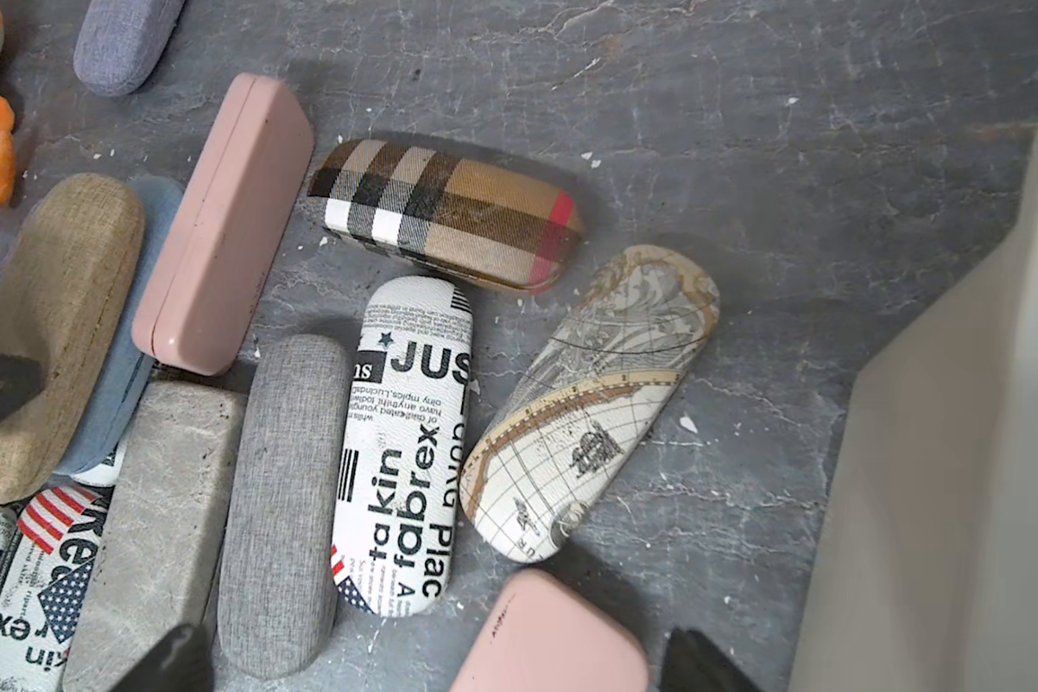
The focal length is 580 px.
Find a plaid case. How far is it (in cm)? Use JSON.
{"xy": [483, 223], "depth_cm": 30.1}
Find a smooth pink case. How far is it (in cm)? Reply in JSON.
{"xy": [218, 255], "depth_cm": 31.2}
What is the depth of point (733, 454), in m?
0.28
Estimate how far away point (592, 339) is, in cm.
27.2
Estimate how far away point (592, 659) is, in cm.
24.1
